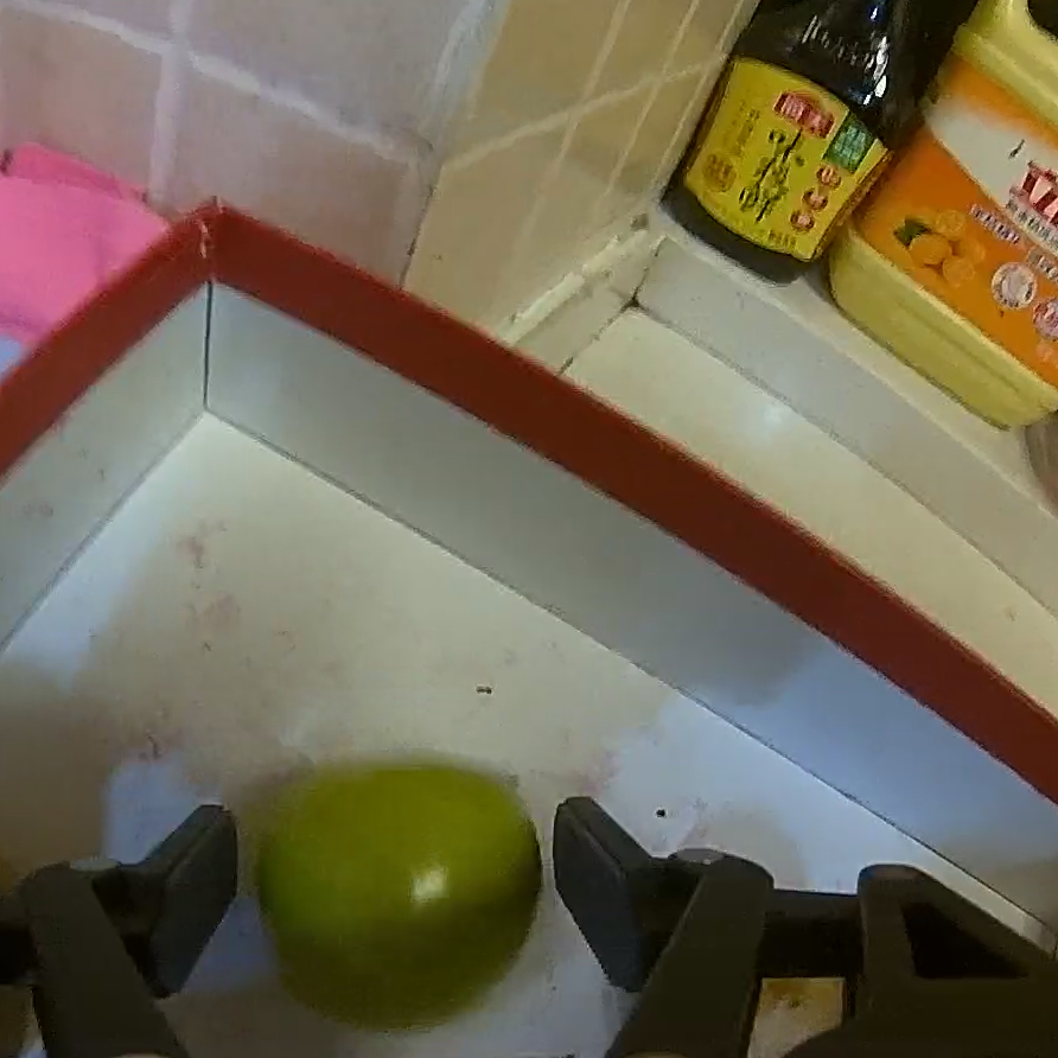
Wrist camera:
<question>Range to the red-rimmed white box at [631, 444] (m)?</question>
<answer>0.159 m</answer>
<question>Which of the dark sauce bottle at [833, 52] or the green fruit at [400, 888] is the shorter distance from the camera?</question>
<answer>The green fruit</answer>
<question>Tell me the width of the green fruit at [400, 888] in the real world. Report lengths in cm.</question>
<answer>4.4 cm</answer>
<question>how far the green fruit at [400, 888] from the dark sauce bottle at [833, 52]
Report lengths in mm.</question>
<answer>375 mm</answer>
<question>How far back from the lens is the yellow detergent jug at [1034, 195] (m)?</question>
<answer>0.283 m</answer>
